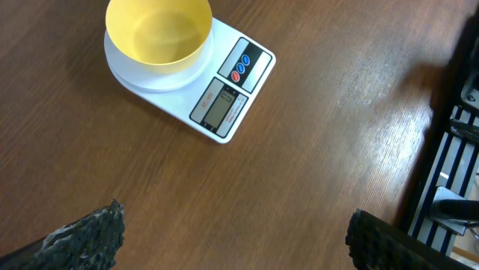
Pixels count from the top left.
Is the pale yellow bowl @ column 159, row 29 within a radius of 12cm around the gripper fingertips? Nope
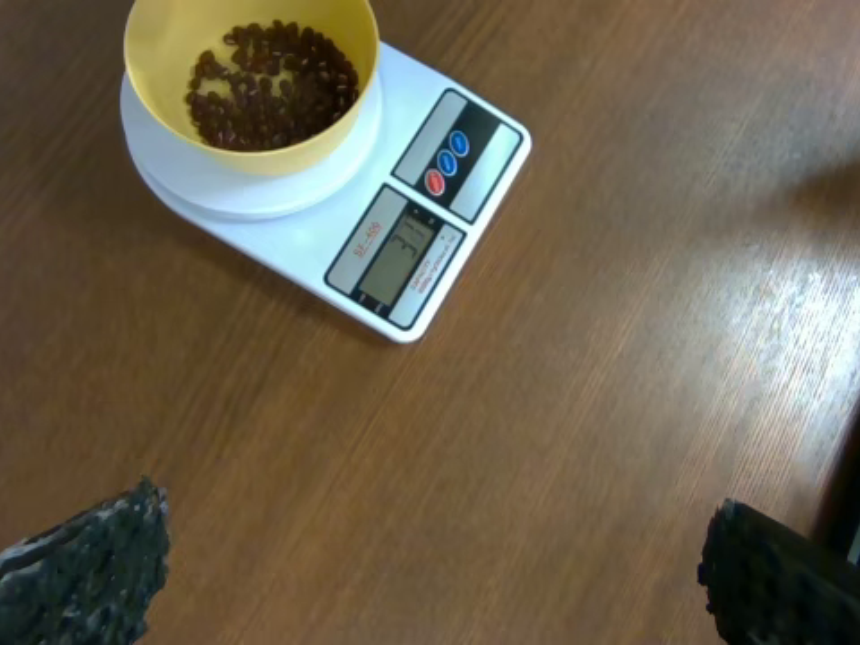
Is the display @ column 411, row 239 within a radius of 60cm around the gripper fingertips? Yep
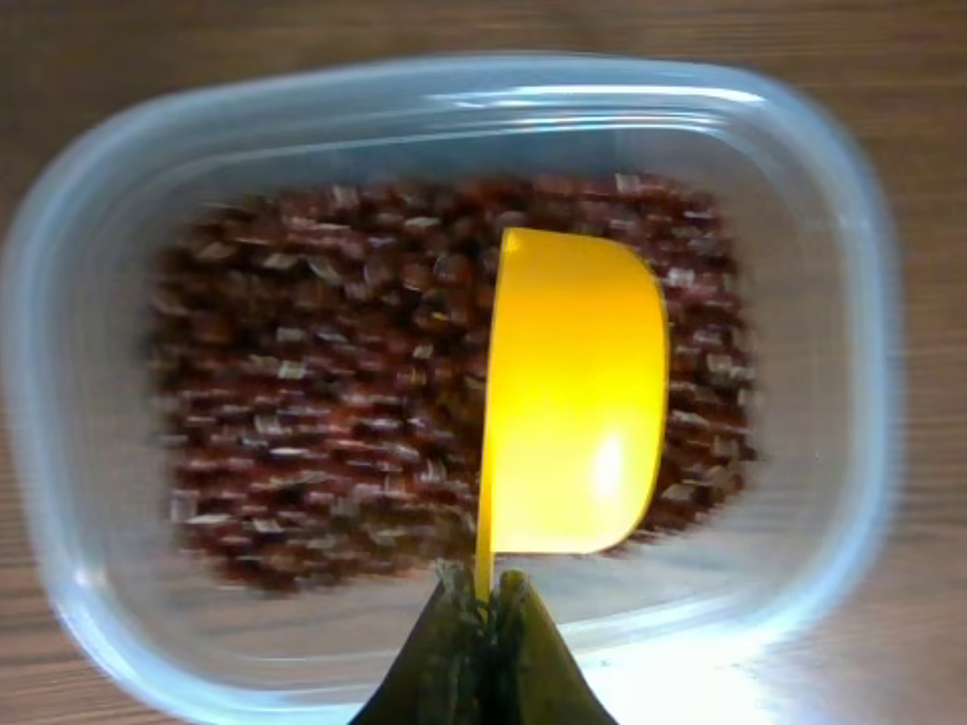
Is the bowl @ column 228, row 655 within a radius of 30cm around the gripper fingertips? Yep
